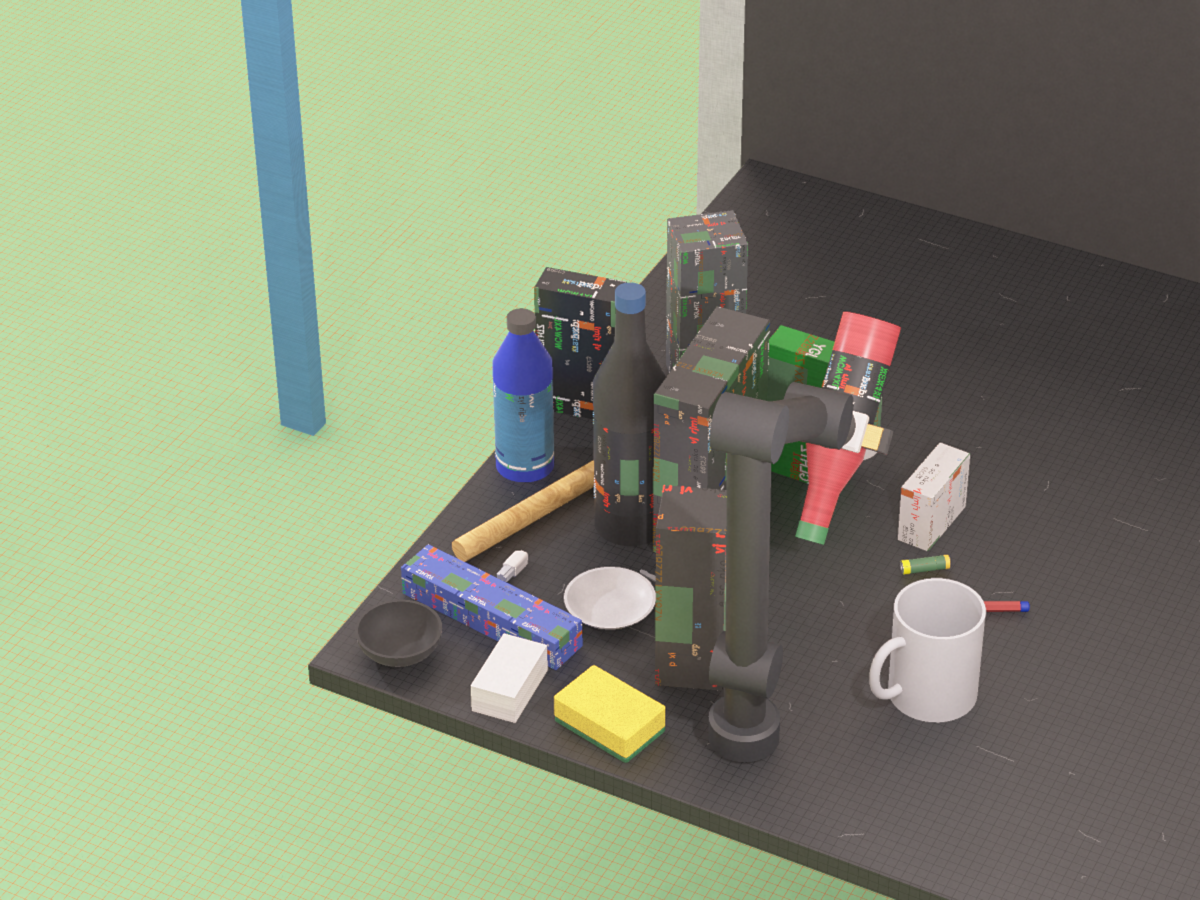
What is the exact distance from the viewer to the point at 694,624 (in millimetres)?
2905

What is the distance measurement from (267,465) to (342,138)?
3.000 ft

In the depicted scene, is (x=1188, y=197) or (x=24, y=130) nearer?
(x=1188, y=197)

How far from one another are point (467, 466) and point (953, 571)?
1571mm

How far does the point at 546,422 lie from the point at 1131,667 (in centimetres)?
66.5

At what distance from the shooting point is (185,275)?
194.90 inches

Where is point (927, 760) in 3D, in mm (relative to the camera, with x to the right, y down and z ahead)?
(315, 299, 2879)

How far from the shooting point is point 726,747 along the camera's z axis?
286.8 cm

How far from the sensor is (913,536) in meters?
3.117

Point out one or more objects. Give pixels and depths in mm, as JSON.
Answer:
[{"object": "bottle", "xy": [523, 402], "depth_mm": 3143}]

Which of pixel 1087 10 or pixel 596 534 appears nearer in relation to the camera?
pixel 596 534

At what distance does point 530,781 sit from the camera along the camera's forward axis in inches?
158.67

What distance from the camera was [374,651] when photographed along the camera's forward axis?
2996mm

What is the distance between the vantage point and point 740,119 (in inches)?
169.90

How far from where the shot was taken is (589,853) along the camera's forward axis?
12.881ft

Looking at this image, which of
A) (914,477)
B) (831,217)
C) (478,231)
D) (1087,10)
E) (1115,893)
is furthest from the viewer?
(478,231)

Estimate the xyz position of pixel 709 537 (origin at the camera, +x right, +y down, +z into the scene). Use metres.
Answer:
(0.104, 0.083, 2.833)

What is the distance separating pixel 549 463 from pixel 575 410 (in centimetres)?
10.3
